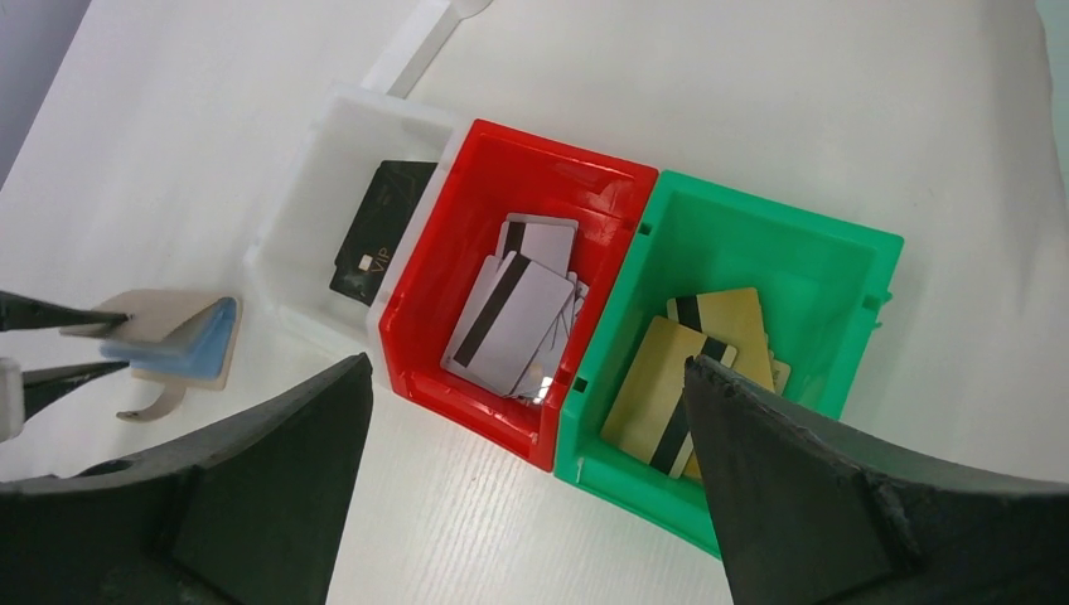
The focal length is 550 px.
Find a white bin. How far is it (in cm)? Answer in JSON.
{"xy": [372, 129], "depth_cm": 40.2}
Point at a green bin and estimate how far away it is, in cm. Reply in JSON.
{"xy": [721, 240], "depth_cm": 32.0}
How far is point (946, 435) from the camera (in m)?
0.295
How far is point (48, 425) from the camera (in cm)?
49.1
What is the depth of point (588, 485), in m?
0.310
